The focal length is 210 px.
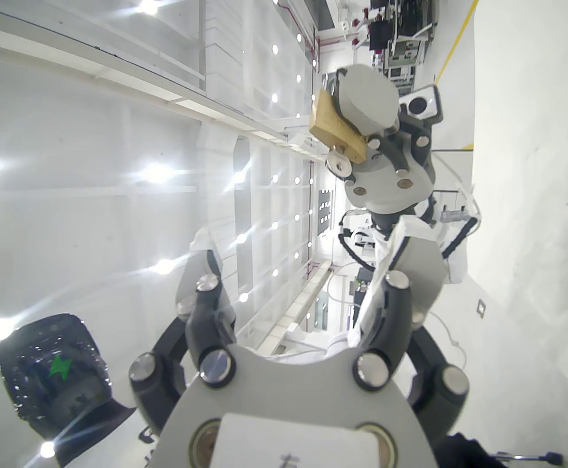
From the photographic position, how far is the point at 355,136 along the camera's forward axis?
0.20 metres

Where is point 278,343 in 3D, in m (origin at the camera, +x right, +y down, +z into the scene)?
(-0.315, 3.222, 5.557)

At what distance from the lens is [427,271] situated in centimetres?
9.4

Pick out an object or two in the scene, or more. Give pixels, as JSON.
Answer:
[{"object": "key", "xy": [340, 165]}]

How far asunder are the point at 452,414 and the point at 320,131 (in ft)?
0.60

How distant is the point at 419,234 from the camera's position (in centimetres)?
10.6

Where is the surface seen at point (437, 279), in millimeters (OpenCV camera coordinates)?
(64, 25, 92)

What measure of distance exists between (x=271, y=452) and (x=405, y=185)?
0.763ft

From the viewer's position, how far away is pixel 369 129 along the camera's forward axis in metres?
0.19

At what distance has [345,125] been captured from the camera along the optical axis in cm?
18.9

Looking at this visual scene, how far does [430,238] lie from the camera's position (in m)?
0.10

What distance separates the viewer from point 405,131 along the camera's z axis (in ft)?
0.69

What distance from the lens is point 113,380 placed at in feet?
8.91

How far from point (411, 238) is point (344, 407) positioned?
7.8cm
